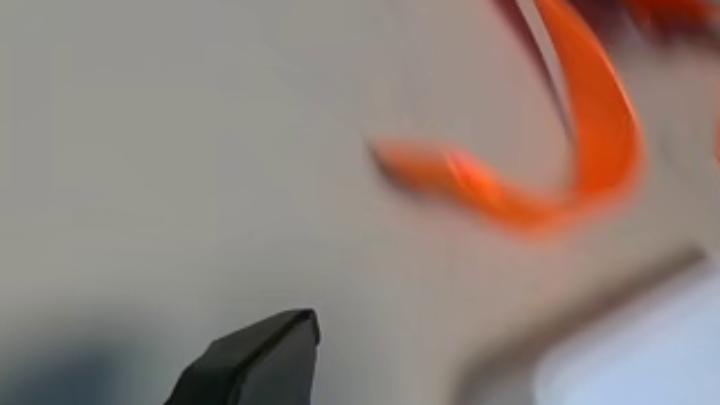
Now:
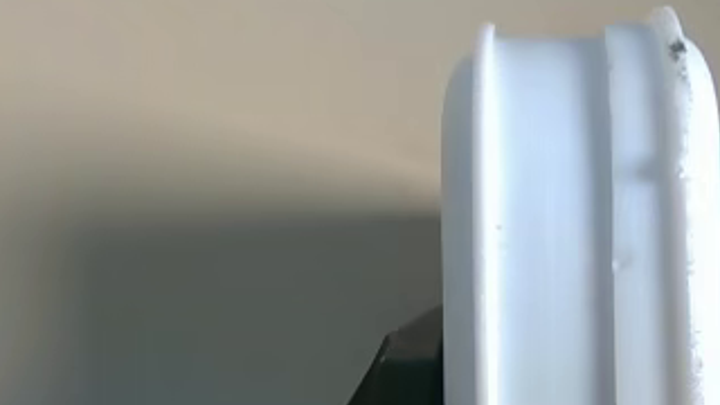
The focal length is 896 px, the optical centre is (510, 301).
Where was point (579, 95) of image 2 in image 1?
out of view
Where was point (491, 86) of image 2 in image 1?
out of view
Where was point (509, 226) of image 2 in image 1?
out of view
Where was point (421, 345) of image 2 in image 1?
on the gripper
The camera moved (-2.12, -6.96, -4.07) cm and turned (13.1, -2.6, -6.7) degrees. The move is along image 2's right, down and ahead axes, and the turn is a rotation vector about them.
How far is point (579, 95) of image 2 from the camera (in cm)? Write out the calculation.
Same point in image 1: out of view, so can't triangulate
Depth ≈ 9.3 cm
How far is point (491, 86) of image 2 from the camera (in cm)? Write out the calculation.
Same point in image 1: out of view, so can't triangulate
Depth ≈ 9.4 cm
